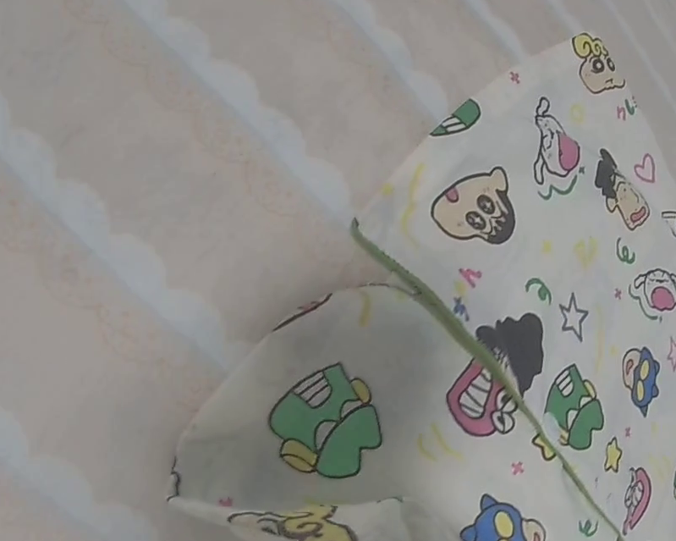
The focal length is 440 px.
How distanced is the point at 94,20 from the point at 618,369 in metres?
0.33

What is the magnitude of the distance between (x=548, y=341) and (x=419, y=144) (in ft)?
0.41

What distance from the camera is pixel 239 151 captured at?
177mm

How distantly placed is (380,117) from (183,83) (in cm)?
8.8

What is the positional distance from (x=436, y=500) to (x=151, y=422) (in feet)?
0.42

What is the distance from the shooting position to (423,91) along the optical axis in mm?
213

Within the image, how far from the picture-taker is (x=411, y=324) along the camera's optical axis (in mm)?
187

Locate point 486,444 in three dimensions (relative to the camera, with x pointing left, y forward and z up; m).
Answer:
(-0.071, 0.194, -0.084)

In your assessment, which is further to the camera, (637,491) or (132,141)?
(637,491)

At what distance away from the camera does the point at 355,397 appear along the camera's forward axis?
17.4 cm

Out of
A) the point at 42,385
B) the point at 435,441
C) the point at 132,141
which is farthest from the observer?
the point at 435,441

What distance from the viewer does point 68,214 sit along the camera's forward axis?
0.15 meters

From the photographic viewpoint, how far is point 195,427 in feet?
0.50

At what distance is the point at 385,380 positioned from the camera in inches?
7.09

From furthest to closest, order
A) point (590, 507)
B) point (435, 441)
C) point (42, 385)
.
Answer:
point (590, 507), point (435, 441), point (42, 385)

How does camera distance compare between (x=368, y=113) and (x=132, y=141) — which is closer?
(x=132, y=141)

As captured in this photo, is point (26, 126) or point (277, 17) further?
point (277, 17)

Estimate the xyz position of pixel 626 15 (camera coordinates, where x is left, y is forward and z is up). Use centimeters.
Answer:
(-23.9, 30.5, 23.1)

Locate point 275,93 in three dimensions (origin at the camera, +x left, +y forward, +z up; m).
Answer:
(0.028, 0.186, 0.076)

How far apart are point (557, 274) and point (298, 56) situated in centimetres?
17.6

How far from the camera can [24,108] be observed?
148mm

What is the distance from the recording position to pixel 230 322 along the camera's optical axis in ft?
0.55

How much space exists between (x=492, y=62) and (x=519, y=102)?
28mm
